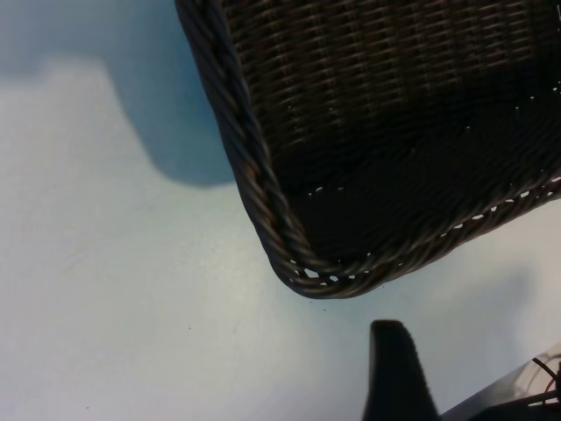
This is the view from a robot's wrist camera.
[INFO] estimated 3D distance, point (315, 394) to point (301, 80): 21.5 centimetres
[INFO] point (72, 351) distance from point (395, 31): 25.6 centimetres
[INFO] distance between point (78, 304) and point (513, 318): 31.6 centimetres
